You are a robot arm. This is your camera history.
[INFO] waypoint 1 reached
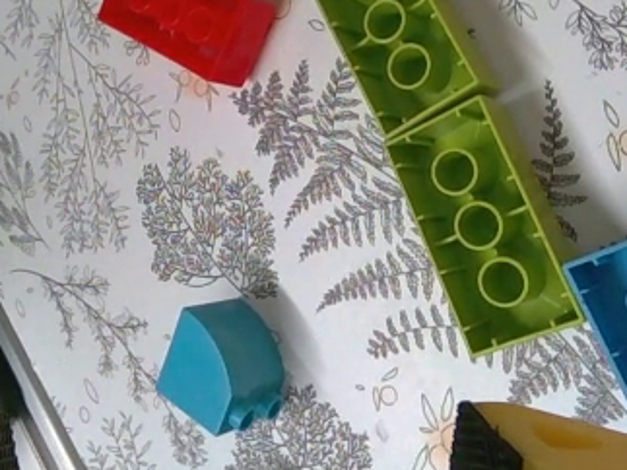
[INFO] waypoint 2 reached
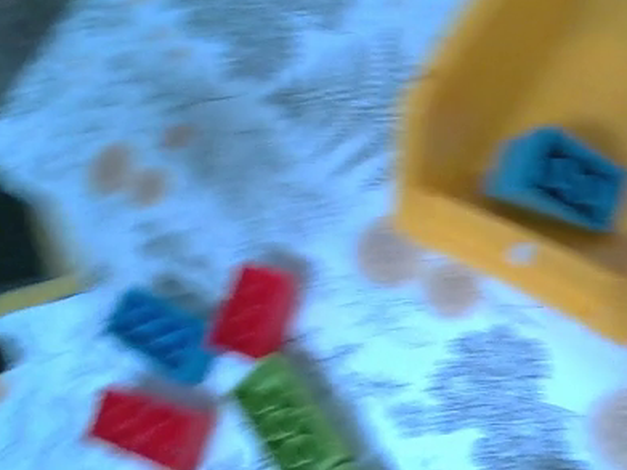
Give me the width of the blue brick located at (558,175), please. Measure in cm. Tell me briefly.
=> Looks like 3.7 cm.
